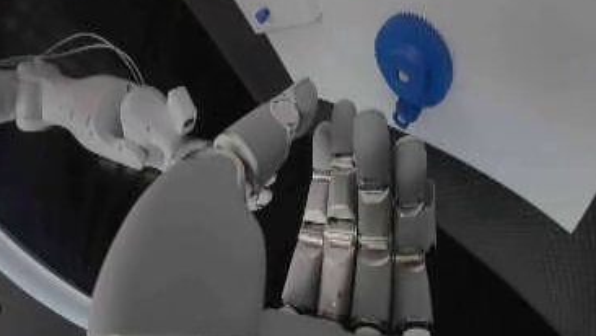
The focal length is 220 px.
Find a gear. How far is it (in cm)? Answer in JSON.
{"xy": [412, 62], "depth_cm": 11.9}
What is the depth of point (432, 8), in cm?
9.4
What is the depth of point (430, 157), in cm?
19.7
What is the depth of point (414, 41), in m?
0.110
